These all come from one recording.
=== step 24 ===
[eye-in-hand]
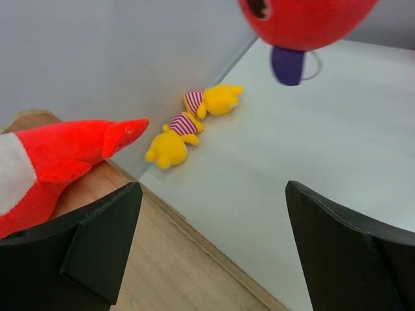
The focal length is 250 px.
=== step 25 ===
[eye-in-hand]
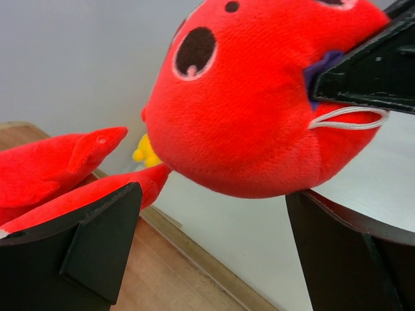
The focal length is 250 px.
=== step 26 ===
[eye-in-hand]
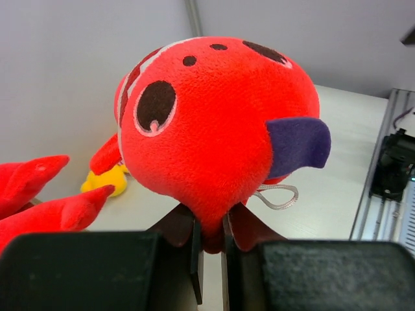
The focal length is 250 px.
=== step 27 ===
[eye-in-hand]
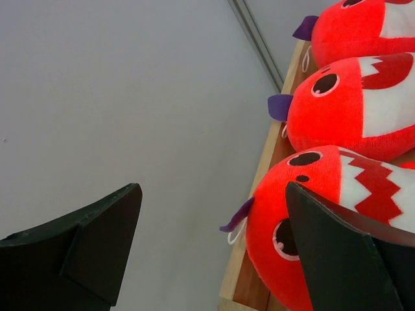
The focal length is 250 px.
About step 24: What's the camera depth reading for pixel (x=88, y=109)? about 629 millimeters
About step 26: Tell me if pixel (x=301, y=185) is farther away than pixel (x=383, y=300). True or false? true
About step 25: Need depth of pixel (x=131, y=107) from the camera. about 729 millimeters
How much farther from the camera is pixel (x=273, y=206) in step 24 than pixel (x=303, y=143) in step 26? 540 millimeters
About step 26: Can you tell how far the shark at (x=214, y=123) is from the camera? about 89 millimeters
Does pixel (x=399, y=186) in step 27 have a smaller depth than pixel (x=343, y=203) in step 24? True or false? true
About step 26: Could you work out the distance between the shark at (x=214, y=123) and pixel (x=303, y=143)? about 36 millimeters
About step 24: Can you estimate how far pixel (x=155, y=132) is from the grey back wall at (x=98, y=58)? about 291 millimeters
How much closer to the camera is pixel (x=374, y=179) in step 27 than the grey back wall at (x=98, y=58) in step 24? 457 millimeters
